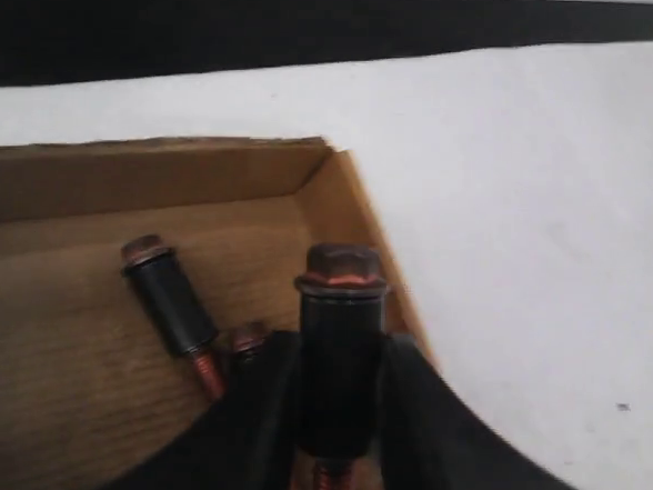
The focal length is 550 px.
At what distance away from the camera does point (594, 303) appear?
297 mm

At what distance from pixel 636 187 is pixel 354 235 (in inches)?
9.43

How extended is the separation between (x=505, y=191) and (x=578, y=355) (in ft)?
0.305

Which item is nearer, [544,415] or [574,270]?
[544,415]

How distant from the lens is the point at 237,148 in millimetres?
199

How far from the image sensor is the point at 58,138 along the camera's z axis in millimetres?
213

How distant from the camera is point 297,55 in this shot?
0.932ft

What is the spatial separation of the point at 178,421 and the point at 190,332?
30 mm

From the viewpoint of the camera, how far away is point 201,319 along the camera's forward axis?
7.66 inches

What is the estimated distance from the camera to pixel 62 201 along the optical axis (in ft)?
0.629

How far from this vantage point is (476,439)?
0.078 metres

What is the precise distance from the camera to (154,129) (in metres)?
0.232

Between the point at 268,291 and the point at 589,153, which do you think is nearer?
the point at 268,291

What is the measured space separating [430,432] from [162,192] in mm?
156

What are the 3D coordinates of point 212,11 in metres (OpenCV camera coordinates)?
(-0.057, -0.117, 0.273)

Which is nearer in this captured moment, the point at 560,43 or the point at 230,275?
the point at 230,275

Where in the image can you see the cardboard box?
(146,178)

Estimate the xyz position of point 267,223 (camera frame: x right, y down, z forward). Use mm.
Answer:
(-25, -9, 234)
